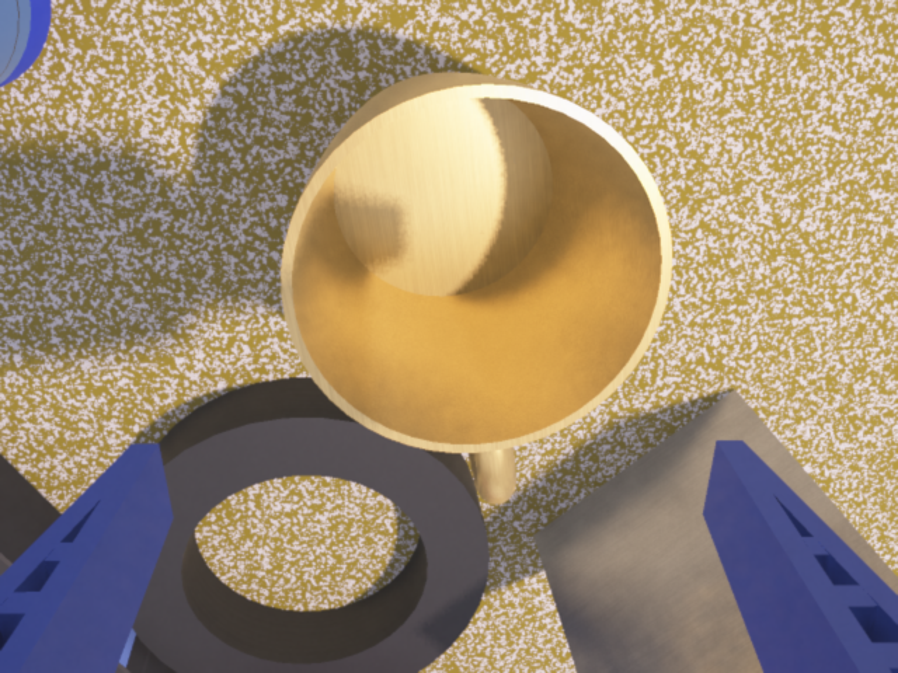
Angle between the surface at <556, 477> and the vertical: 90 deg
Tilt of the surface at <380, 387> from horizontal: 85 deg
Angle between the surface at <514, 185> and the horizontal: 0 deg
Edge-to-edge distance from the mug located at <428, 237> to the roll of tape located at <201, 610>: 0.012 m
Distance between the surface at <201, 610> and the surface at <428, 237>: 0.141 m
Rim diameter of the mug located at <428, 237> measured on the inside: 0.077 m
